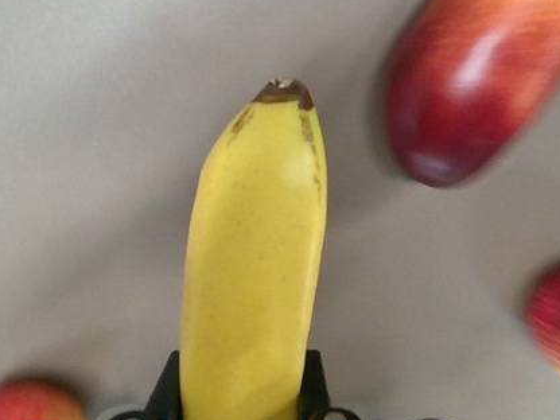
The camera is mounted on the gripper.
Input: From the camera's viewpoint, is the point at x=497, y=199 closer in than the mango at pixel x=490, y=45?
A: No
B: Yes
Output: A
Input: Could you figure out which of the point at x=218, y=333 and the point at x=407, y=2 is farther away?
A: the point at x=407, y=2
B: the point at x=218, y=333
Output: A
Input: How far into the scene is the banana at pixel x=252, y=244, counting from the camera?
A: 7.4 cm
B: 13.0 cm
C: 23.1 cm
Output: B
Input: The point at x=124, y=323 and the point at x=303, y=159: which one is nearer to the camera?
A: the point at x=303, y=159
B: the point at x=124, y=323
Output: A
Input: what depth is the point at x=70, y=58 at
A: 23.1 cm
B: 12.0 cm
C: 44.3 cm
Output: A
